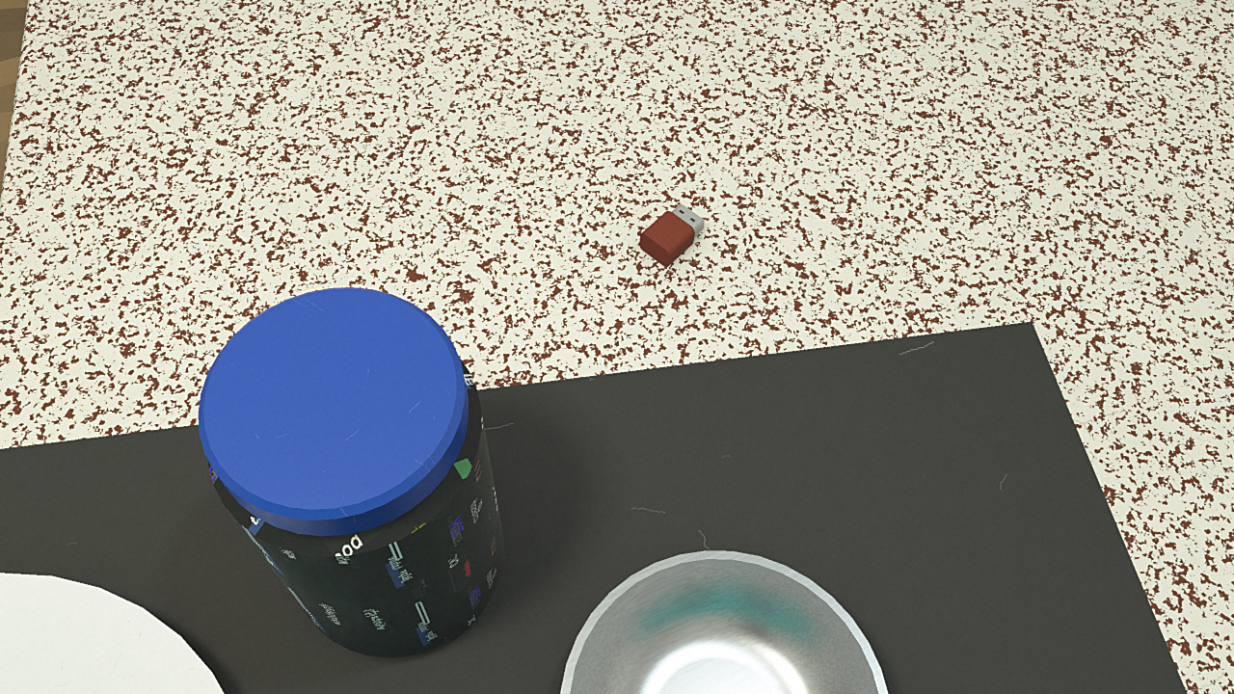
Range to the plug at (671, 234)?

45.2 cm

Range to the jar at (358, 467)?

26.8 cm

Range to the point at (353, 503)?

26.3 cm

Range to the point at (159, 684)?

34.8 cm

Range to the point at (612, 619)?

35.8 cm

Range to the point at (111, 298)?

44.2 cm

Is the point at (237, 317) further away from the camera than the point at (686, 654)? (Y/N)

Y

